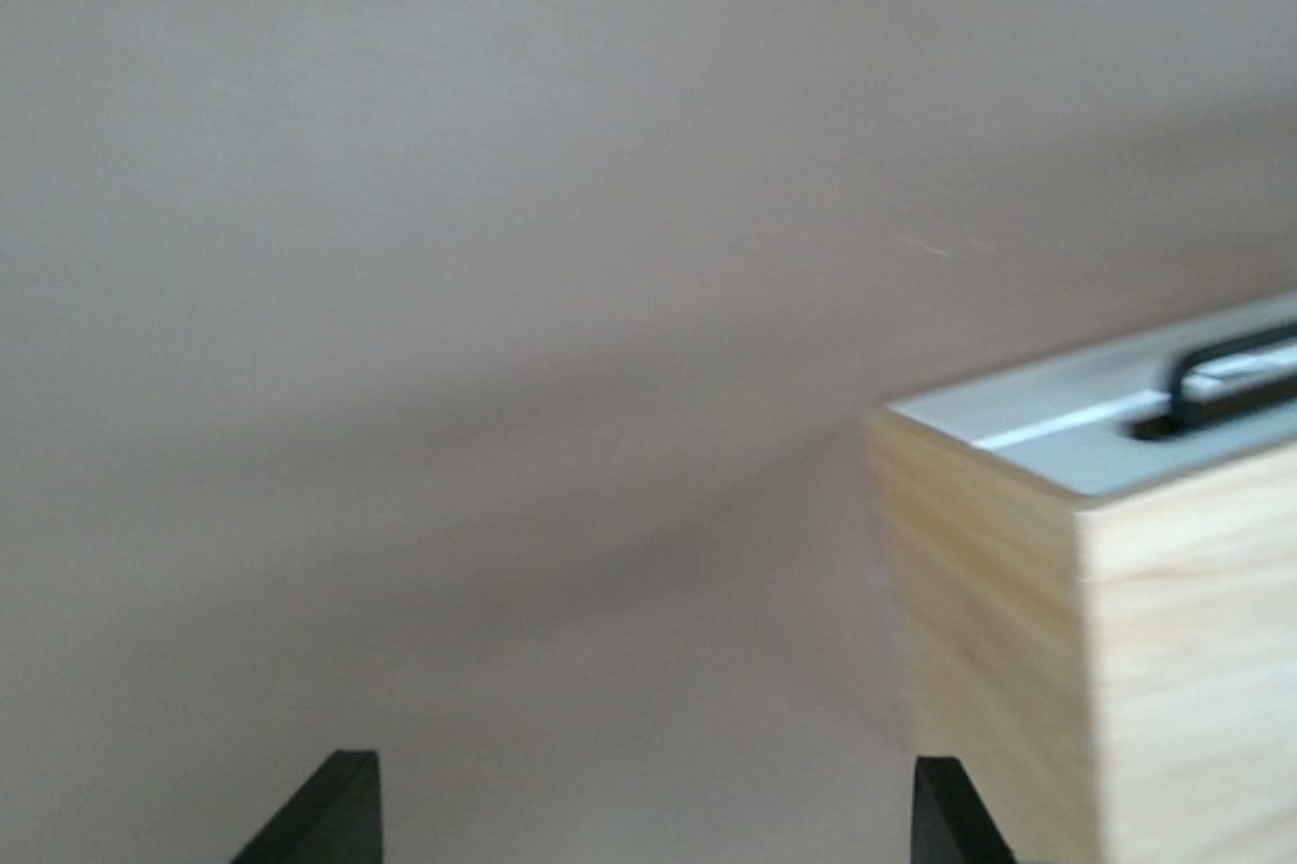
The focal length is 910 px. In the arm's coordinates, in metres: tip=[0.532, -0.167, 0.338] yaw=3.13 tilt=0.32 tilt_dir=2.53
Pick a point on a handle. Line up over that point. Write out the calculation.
Handle: pixel (1184, 415)
Spot straight below the gripper: (518, 390)
Gap right in the image ≈ 0.299 m
Gap up in the image ≈ -0.006 m
Image right, in the arm's axes = (cos(yaw), sin(yaw)) = (cos(3.13), sin(3.13)) = (-1.000, 0.012)
Image up, in the arm's axes = (-sin(yaw), cos(yaw)) = (-0.012, -1.000)
Move = gap right × image right + gap up × image up = 0.299 × (-1.000, 0.012) + (-0.006) × (-0.012, -1.000) = (-0.299, 0.010) m
New position = tip + move = (0.532, -0.167) + (-0.299, 0.010) = (0.233, -0.157) m
Length of the move = √((-0.299)² + 0.010²) = 0.299 m
Lined up before the move (within 0.02 m)? 0.299 ≥ 0.02, so no
